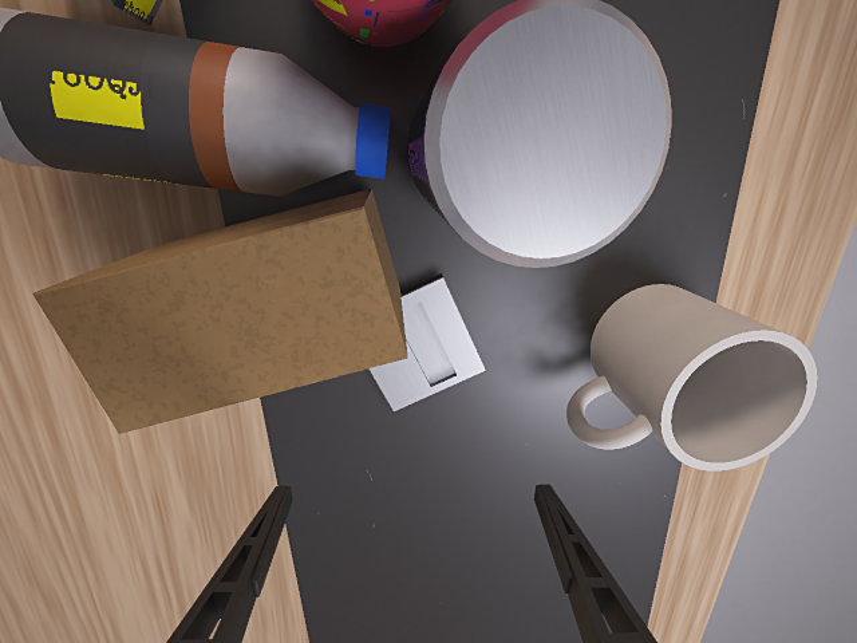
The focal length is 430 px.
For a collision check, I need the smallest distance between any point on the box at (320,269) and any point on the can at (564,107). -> approximately 0.9 in
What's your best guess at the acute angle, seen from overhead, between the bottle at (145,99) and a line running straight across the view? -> approximately 7°
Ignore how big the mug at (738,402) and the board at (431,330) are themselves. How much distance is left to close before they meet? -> approximately 2.0 in
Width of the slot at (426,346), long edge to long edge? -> approximately 0.7 in
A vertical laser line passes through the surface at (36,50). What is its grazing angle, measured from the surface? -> approximately 62°
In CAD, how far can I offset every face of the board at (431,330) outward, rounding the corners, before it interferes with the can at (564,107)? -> approximately 1.2 in
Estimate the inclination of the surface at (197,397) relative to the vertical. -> approximately 90°
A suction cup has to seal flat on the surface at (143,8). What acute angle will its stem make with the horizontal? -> approximately 0°
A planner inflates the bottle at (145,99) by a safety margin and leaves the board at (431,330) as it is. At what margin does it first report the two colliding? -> approximately 2.5 in
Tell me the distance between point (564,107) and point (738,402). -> approximately 8.2 in
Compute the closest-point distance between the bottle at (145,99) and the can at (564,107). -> approximately 0.4 in
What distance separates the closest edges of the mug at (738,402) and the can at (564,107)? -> approximately 3.4 in
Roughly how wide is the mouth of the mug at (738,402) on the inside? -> approximately 2.6 in
